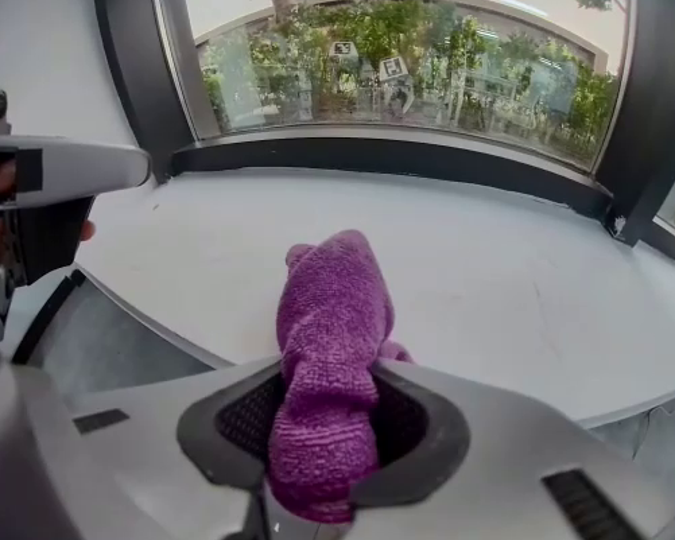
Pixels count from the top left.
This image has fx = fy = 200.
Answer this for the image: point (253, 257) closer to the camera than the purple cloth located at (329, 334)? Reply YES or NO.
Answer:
NO
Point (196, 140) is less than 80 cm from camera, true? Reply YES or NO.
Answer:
YES
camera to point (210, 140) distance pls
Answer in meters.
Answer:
0.353 m
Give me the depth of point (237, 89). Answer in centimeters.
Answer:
31.4 cm
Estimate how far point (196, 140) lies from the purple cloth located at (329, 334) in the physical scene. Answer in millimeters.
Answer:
569 mm
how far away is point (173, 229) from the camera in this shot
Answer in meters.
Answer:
0.240 m
